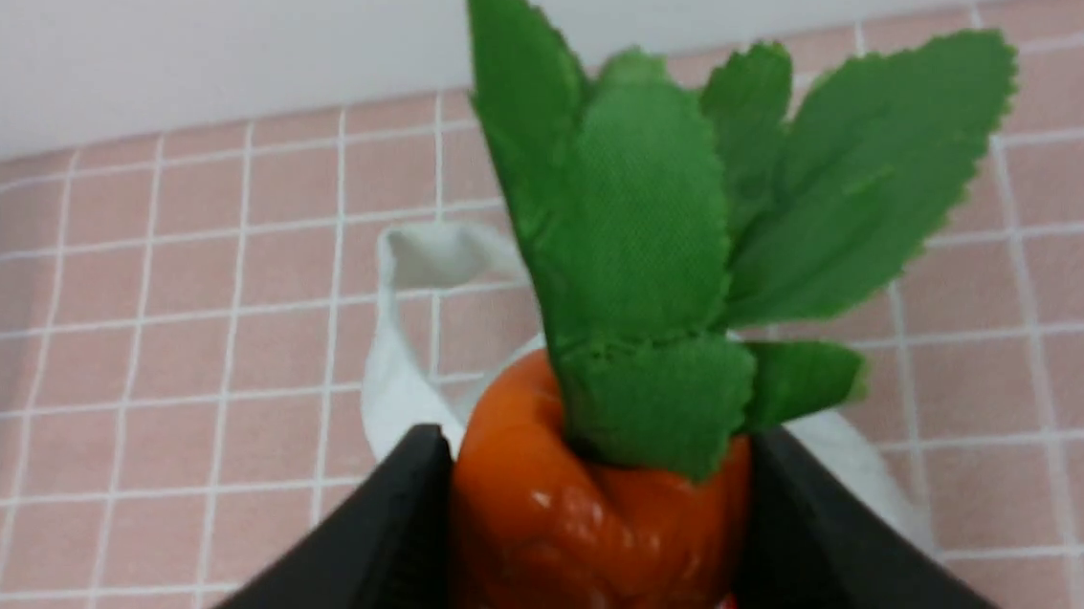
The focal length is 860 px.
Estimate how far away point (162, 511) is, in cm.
36.1
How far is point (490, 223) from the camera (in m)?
0.385
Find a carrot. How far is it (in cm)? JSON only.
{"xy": [582, 533], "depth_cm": 8.5}
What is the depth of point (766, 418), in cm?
9.0
